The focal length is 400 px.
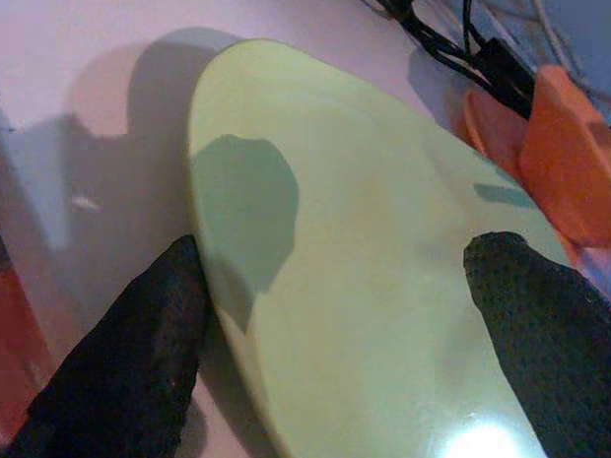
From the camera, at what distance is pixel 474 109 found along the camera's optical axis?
0.912ft

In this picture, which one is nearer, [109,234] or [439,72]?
[109,234]

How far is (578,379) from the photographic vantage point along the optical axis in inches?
2.51

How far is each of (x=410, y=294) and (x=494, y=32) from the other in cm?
43.9

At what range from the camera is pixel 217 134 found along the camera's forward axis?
0.378 feet

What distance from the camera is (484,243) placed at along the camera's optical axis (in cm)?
9.5

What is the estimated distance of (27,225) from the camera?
9.2 cm

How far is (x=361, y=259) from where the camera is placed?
0.457 ft

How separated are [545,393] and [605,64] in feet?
1.635

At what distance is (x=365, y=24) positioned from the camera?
0.978 ft

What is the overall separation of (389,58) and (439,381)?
0.236 metres

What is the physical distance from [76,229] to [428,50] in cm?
33.7

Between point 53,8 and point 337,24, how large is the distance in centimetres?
18.6

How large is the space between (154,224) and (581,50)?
0.516 m

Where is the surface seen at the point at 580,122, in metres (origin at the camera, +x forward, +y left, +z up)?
(0.242, -0.170, 0.066)

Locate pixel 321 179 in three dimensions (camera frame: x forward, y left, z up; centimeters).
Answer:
(14.7, -0.6, 1.8)

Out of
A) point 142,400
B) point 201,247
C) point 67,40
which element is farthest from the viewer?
point 67,40

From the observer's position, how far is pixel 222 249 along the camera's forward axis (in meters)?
0.094

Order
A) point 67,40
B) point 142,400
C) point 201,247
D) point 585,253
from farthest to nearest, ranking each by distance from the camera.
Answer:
point 585,253, point 67,40, point 201,247, point 142,400

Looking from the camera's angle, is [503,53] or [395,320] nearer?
[395,320]

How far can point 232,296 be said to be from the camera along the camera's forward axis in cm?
8.7

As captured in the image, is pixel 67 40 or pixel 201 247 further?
pixel 67 40

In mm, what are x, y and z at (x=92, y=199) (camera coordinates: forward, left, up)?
(102, 55, 8)
